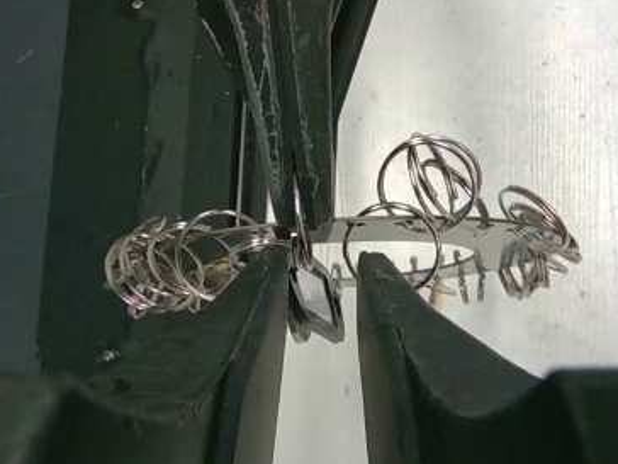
closer to camera: the spot at pixel (44, 425) or the spot at pixel (236, 413)?
1) the spot at pixel (236, 413)
2) the spot at pixel (44, 425)
2
Please estimate how far the spot at pixel (44, 425) lies from the spot at pixel (236, 413).
1) 3.2 in
2) 6.8 in
3) 14.4 in
4) 1.5 in
4
Quick one: depth of the spot at pixel (78, 143)?
1) 18.6 in
2) 9.3 in
1
Looking at this photo, what's the depth of the spot at pixel (72, 260)?
1) 7.5 in
2) 18.3 in
3) 11.7 in
2
